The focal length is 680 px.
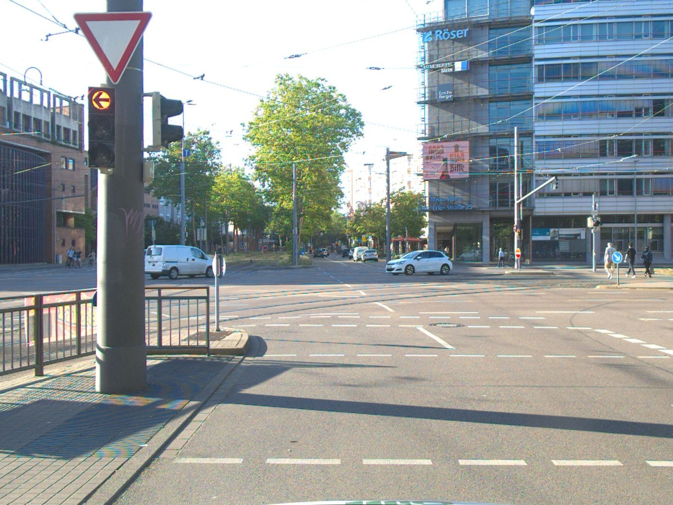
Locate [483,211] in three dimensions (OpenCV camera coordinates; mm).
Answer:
(13672, -3617, 62431)

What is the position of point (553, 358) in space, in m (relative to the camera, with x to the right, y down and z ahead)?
(3.15, 1.47, 9.73)

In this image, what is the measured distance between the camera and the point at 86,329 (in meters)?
9.40

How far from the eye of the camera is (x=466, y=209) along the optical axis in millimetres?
62127

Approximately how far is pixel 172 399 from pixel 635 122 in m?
59.5

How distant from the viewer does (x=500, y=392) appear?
24.1 ft

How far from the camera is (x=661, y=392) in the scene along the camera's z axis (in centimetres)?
749

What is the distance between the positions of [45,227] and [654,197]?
65.4m

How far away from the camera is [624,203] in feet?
192

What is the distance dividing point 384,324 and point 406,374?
19.2 ft

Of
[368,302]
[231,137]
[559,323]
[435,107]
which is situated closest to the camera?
[559,323]

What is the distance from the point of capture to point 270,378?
8.27 m

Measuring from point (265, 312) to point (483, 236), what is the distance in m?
47.7

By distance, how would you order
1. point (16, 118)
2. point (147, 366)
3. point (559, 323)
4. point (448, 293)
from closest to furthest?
1. point (147, 366)
2. point (559, 323)
3. point (448, 293)
4. point (16, 118)

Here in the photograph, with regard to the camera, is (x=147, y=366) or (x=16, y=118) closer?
(x=147, y=366)

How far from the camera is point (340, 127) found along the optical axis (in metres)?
65.9

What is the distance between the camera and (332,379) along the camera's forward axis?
321 inches

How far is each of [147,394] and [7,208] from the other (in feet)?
233

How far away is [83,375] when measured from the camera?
336 inches

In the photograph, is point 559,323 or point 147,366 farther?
point 559,323

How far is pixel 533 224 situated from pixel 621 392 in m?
56.8

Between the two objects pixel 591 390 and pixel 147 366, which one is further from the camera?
pixel 147 366

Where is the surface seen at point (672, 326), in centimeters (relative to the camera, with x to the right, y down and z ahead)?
(698, 147, 1385)
